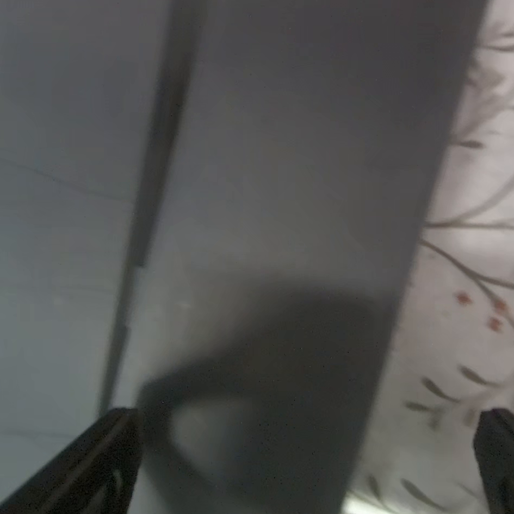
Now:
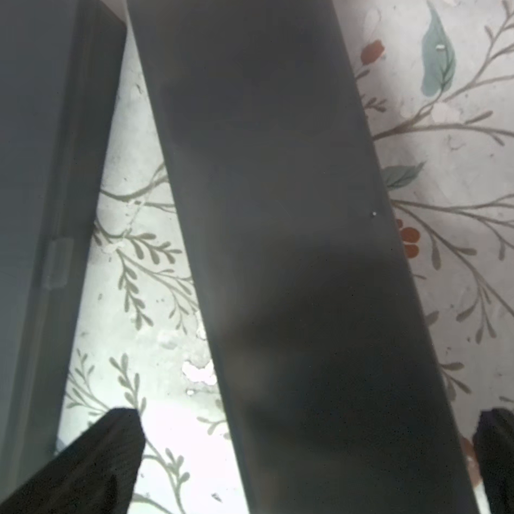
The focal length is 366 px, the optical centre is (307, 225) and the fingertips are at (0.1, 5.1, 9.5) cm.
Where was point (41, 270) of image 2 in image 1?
[125, 304]
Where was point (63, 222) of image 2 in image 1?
[146, 244]
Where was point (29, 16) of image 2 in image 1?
out of view
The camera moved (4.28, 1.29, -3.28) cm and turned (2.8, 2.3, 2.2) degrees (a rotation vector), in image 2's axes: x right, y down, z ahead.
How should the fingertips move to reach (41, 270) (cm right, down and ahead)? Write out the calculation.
Match in image 1: (125, 304)
Lens distortion: small
Without the rotation = (125, 304) rotated by (-2.8, -2.3, -2.2) degrees = (108, 332)
Disparity in x = 108 - 41 = 67 px
Pixels from centre = 108 - 307 = -199 px
Depth = (focal length * move right - pixels from centre * move ahead) / disparity = (366 * 4.28 - (-199) * (-3.28)) / 67 = (1566.48 - 652.72) / 67 = 913.76 / 67 = 13.6 cm
Right of the camera = (x - centre x) * depth / focal length = (41 - 307) * 13.6 / 366 = -9.9 cm
Down from the camera = (y - centre y) * depth / focal length = (270 - 225) * 13.6 / 366 = 1.7 cm
From the fingertips = (right, down, depth) - fingertips = (-9.9, 1.7, 13.6) - (0.1, 5.1, 9.5) = (-10.0, -3.4, 4.1) cm
If I closed now, would that point be between the fingertips? no
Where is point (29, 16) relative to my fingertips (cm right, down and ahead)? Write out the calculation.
Match in image 1: out of view, so can't triangulate
Depth: about 13.8 cm
Right of the camera: about -10.6 cm
Down from the camera: about -7.4 cm
From the fingertips = (right, down, depth) - fingertips = (-10.6, -7.4, 13.8) - (0.1, 5.1, 9.5) = (-10.7, -12.5, 4.3) cm
If I closed now, would that point be between the fingertips? no
